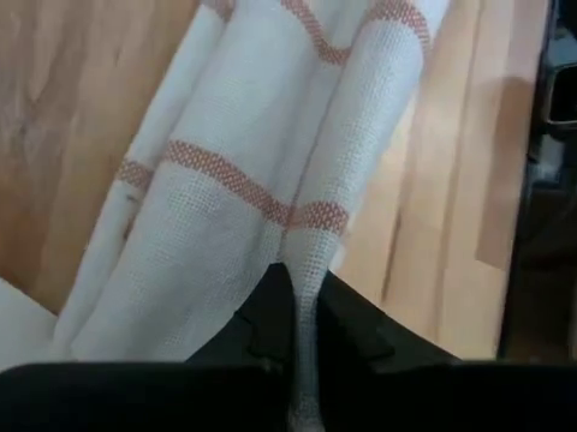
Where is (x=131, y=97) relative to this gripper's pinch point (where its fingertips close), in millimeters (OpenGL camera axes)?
(-48, 54, 0)

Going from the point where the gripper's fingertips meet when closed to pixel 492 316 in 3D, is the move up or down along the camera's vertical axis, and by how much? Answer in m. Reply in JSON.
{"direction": "down", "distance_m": 0.045}

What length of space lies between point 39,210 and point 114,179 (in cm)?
2.1

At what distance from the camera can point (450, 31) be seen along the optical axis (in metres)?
0.216

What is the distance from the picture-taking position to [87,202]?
10.5 cm

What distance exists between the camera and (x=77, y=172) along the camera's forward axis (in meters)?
0.102

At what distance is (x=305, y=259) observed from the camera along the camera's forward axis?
3.70 inches

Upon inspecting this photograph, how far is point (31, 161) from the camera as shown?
0.312 feet

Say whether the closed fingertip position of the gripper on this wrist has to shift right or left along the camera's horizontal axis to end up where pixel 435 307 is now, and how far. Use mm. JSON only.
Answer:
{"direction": "right", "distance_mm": 77}

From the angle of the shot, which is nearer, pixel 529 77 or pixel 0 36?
pixel 0 36

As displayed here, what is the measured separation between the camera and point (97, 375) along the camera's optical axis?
3.3 centimetres

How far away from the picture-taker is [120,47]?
0.106 m

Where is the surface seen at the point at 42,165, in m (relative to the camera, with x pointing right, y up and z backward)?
(-0.064, 0.013, -0.097)

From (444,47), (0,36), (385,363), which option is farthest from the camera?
(444,47)

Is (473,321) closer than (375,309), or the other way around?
(375,309)

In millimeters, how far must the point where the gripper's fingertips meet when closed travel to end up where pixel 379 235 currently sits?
85

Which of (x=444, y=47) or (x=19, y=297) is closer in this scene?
(x=19, y=297)

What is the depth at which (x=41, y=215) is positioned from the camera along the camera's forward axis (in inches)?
3.86

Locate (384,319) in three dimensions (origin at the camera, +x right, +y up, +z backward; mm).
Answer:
(18, -20, -74)

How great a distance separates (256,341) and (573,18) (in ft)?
1.203

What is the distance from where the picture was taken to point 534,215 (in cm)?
29.5

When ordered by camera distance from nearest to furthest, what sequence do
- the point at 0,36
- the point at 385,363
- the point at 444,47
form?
the point at 385,363, the point at 0,36, the point at 444,47

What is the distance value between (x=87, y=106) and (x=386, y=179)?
13.1cm

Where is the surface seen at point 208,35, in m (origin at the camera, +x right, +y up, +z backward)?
(-0.026, 0.058, -0.123)

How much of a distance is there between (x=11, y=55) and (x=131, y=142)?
0.035 m

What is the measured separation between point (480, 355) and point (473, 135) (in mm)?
139

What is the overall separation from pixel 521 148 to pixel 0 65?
297 millimetres
